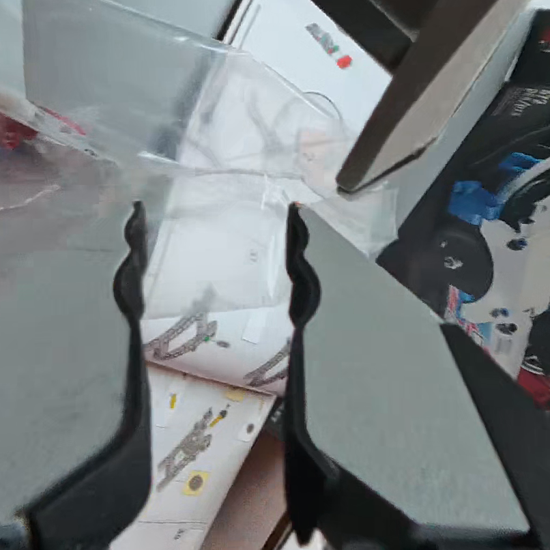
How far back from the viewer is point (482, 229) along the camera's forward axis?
1.489 ft

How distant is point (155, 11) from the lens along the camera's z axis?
273mm

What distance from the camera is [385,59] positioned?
16.0 cm

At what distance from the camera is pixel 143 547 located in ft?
1.29

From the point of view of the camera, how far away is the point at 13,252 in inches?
9.65

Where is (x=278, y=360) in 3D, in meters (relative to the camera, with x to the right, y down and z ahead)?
(0.000, 0.056, 0.363)

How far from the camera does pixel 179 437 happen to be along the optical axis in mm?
380

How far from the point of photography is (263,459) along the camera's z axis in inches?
18.46

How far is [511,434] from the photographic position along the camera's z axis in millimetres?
79

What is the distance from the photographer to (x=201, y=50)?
0.962ft
